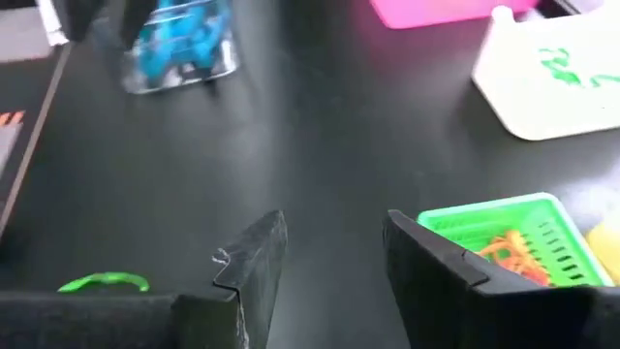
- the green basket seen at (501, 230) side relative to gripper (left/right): right
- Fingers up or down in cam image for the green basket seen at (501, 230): down
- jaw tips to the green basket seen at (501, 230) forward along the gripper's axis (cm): 13
